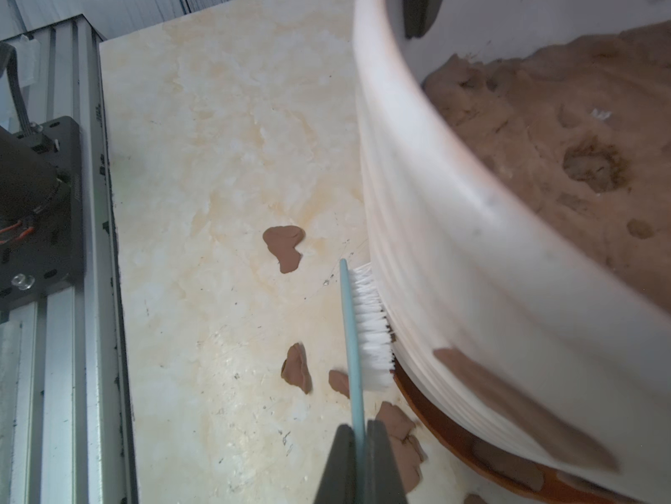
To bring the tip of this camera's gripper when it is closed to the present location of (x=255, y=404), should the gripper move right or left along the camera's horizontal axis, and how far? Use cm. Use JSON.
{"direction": "left", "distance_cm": 6.1}

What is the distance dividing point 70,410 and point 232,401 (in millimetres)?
118

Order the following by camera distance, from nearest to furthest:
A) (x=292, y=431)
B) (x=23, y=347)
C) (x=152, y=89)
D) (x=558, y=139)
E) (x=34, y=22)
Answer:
(x=558, y=139)
(x=292, y=431)
(x=23, y=347)
(x=152, y=89)
(x=34, y=22)

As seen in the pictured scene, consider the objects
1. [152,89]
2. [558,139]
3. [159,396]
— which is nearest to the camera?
[558,139]

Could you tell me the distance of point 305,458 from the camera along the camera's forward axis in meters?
0.174

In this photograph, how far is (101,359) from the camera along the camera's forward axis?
22.2 cm

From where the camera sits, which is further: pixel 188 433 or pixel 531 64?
pixel 188 433

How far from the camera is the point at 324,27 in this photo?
1.203 ft

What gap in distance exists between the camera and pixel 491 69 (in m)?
0.118

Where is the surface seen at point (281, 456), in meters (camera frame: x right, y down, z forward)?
(-0.034, 0.120, 0.177)

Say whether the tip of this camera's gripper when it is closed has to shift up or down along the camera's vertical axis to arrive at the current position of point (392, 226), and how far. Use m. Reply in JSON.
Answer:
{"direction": "up", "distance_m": 0.059}

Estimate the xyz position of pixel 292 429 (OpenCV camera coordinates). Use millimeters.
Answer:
(-28, 108, 182)

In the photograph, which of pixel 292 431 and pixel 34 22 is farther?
pixel 34 22

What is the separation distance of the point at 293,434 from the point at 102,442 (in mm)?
131

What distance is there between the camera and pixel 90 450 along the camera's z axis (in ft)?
0.641

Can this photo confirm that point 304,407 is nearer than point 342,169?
Yes

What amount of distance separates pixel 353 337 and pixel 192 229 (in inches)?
8.32

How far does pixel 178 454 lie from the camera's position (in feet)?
0.613

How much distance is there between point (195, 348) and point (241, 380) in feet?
0.146

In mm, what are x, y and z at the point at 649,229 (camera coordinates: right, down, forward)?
(97, -7, 81)

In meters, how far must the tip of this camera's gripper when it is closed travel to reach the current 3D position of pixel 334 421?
0.100

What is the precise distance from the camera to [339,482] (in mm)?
65

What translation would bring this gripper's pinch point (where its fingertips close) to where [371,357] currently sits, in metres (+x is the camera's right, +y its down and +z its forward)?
(0.006, -0.018, 0.009)

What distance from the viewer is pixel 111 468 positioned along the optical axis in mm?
191

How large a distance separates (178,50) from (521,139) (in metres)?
0.443

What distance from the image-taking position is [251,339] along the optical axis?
0.211 meters

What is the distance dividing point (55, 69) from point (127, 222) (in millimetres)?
278
